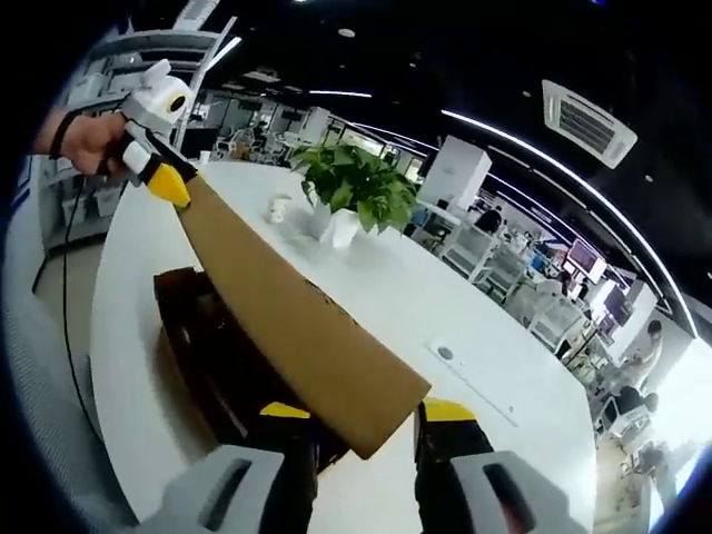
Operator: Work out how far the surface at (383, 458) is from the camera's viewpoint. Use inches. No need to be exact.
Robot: About 9 in from the camera.
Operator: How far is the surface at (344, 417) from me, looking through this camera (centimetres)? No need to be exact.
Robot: Roughly 8 cm from the viewpoint.
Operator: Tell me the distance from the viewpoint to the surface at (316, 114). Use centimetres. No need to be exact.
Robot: About 504 cm.
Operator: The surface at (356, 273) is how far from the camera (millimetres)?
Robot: About 613 mm from the camera.
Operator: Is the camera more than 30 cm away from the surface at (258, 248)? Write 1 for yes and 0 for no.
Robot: 0
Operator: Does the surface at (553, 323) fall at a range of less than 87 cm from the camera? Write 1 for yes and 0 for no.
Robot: 0
